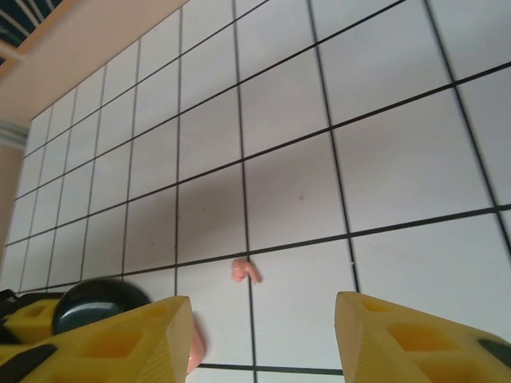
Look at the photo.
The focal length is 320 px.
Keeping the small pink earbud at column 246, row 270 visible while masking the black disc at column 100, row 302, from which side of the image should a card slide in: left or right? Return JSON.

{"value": "left"}

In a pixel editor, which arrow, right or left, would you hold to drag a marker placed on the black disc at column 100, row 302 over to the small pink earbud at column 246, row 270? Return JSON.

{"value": "right"}

